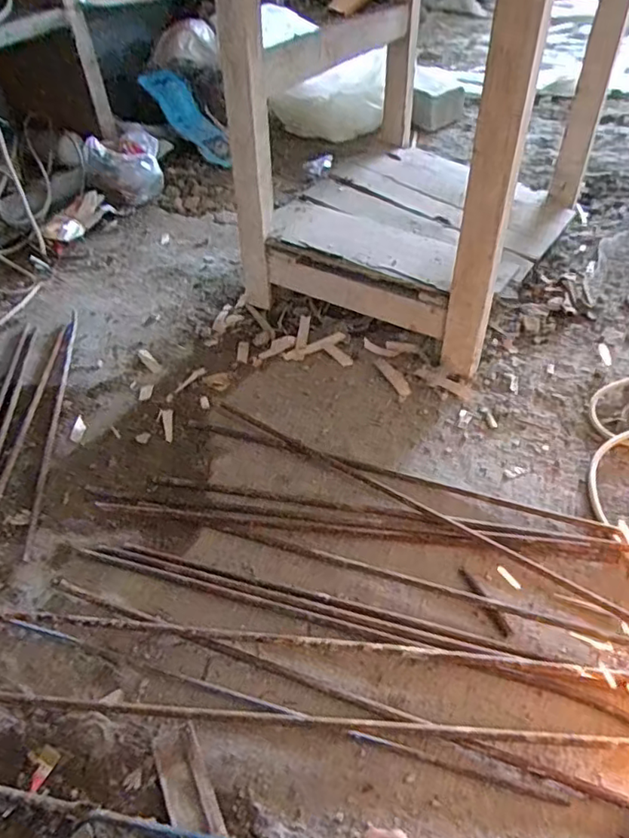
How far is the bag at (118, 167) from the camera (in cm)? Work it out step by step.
Edges: (83, 167), (160, 167)
True span ≈ 18.5 cm
Span in the image = 160 − 83 = 77 px
Focal length ≈ 590 px
Distance from the camera = focal length × true span ÷ span in the image = 590 × 18.5 ÷ 77 = 141.8 cm
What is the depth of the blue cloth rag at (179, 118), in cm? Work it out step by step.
Edges: (151, 70), (228, 169)
True span ≈ 34.8 cm
Span in the image = √((228 − 151)² + (169 − 70)²) = 125 px
Distance from the camera = focal length × true span ÷ span in the image = 590 × 34.8 ÷ 125 = 164.3 cm
